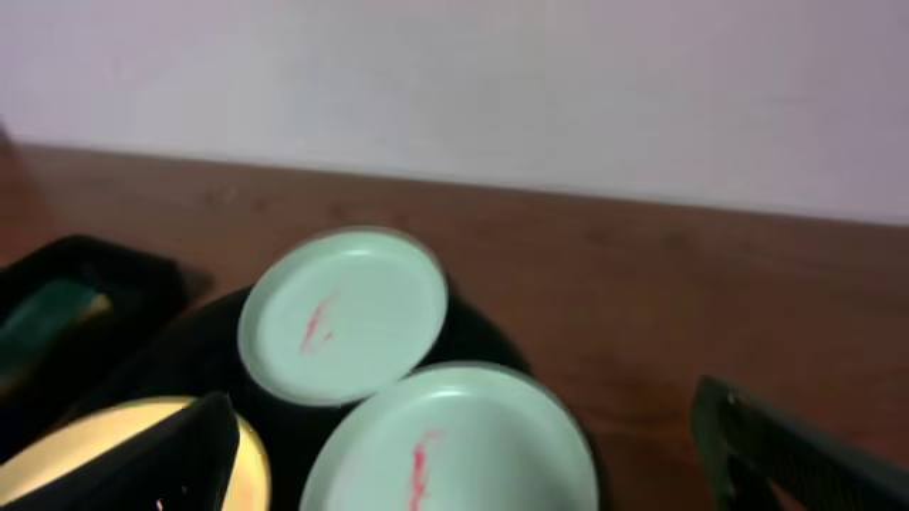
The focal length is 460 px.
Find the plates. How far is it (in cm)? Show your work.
Pixel: (341, 315)
Edges: (245, 365), (439, 268)
Span in pixels = sqrt((439 - 245)^2 + (365 - 268)^2) = 217 px
Real span ≈ 18.4 cm
Depth = focal length * real span / span in pixels = 460 * 18.4 / 217 = 39.0 cm
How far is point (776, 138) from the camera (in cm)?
51.9
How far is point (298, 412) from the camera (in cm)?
36.5
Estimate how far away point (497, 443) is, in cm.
32.4
